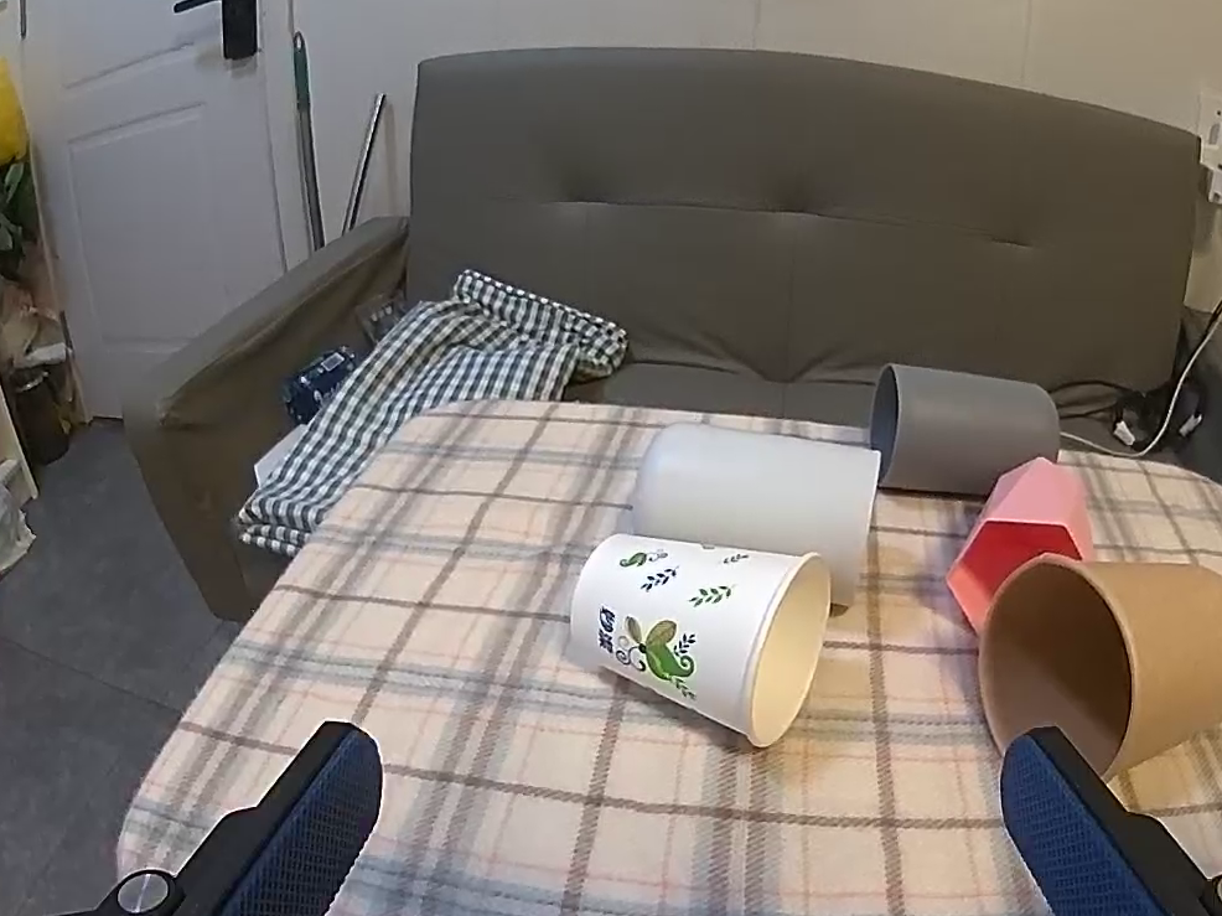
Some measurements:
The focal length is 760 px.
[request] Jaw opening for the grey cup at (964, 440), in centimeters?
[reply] Around 6.9 centimeters across.
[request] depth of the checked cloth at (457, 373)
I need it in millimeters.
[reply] It's about 858 millimeters away.
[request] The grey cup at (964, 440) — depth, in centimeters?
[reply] Looks like 39.1 centimeters.
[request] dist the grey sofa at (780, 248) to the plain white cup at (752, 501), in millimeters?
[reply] The distance is about 745 millimeters.
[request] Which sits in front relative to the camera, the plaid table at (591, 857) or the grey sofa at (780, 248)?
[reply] I'd say the plaid table.
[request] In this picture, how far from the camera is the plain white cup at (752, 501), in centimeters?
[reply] Approximately 31.1 centimeters.
